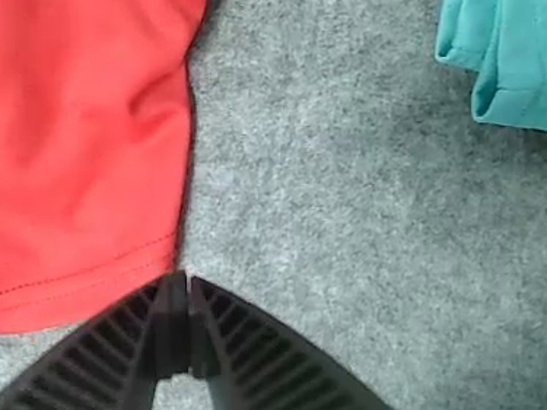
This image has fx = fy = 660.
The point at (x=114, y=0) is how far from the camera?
The camera is 19.7 cm from the point at (x=114, y=0).

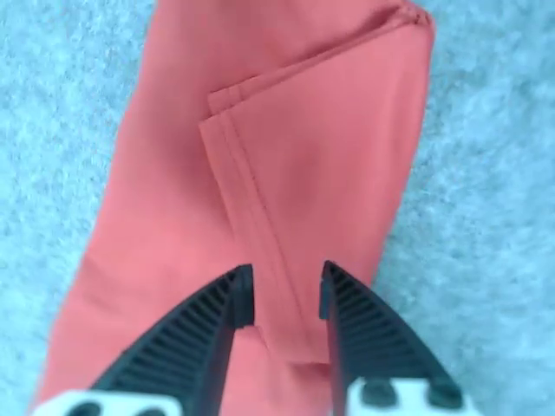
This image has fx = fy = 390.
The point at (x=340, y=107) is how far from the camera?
The camera is 15.8 cm from the point at (x=340, y=107).

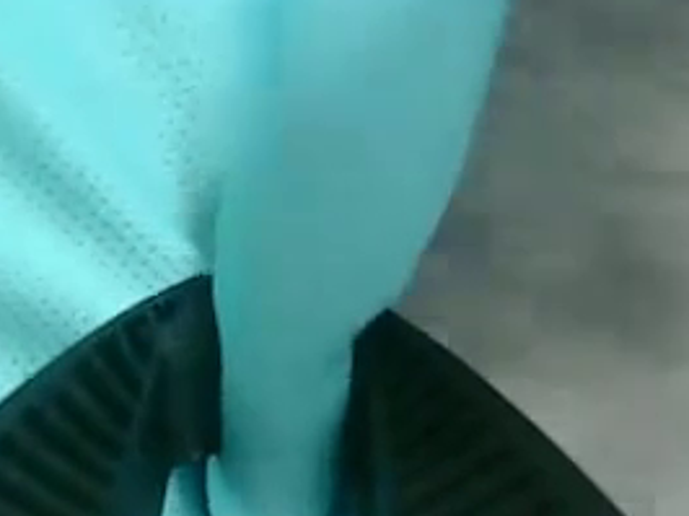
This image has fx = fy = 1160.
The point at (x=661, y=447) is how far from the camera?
The camera is 17.2 cm from the point at (x=661, y=447).

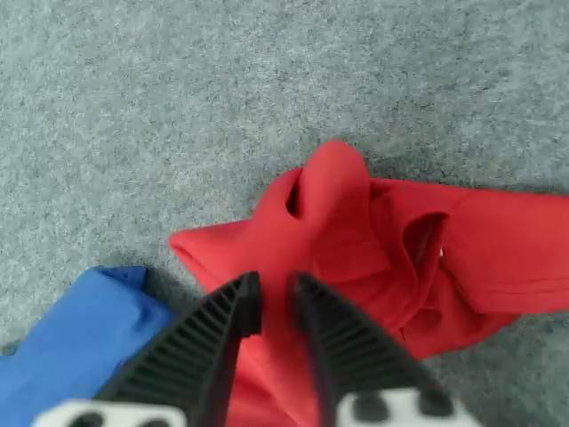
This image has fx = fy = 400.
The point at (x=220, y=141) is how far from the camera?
The camera is 28.1 cm from the point at (x=220, y=141).

